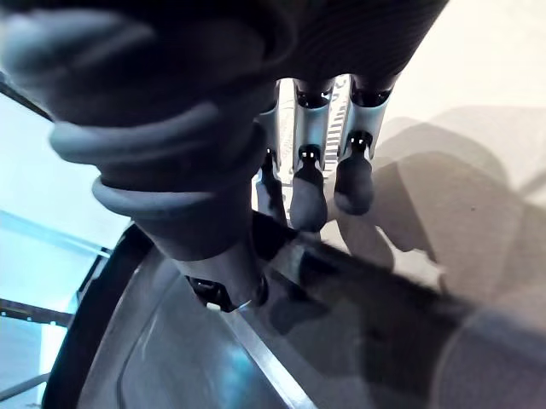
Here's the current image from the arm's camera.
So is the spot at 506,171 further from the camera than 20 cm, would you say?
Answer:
no
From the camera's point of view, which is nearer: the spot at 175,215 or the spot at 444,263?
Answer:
In the comparison between the spot at 175,215 and the spot at 444,263, the closer to the camera is the spot at 175,215.
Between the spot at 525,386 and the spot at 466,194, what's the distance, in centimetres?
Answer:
Straight-line distance, the spot at 525,386 to the spot at 466,194: 9.0 cm.
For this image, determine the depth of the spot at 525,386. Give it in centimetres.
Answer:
The camera sees the spot at 525,386 at a depth of 7.9 cm.
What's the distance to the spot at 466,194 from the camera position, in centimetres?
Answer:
The estimated depth of the spot at 466,194 from the camera is 13.7 cm.
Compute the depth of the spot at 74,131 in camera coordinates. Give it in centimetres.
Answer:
From the lens, the spot at 74,131 is about 5.1 cm away.
